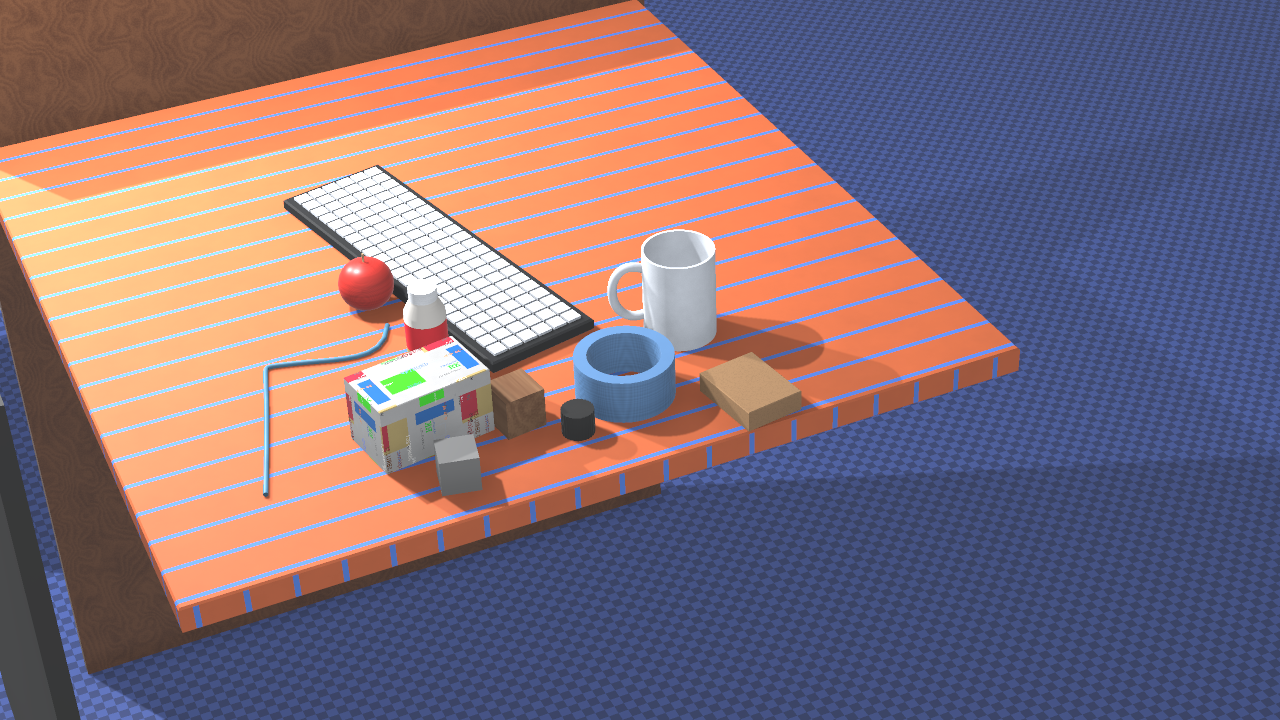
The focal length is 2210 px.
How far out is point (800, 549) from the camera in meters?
3.38

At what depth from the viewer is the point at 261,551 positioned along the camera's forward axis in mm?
2066

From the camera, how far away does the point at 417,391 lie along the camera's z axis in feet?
7.02

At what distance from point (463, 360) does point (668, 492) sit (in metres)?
1.36

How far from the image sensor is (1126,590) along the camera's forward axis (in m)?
3.28

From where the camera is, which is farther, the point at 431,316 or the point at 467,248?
the point at 467,248

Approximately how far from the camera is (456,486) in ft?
6.96

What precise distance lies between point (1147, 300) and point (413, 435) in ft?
6.87

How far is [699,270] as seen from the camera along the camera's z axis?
2.27 metres

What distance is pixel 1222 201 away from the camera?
13.714 feet

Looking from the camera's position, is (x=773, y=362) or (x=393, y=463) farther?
(x=773, y=362)

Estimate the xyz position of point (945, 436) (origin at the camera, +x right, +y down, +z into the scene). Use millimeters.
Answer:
(498, 125, 3605)

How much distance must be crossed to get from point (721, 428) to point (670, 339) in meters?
0.15

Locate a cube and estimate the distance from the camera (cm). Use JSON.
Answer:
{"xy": [517, 404], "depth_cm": 218.1}

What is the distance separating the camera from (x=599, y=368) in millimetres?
2272

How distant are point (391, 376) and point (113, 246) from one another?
1.734 feet

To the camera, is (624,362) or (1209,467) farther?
(1209,467)

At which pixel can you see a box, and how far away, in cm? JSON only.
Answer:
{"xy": [750, 391], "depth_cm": 221.1}

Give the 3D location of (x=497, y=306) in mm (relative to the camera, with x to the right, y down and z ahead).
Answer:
(-153, -57, 2365)
